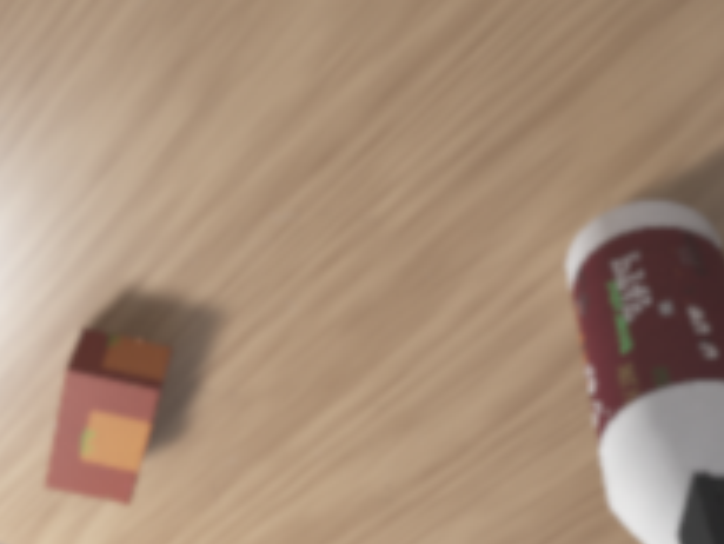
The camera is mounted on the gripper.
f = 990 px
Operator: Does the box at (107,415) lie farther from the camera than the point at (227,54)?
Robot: yes
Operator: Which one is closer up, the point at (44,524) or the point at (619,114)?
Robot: the point at (619,114)
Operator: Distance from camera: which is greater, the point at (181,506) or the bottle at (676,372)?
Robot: the point at (181,506)
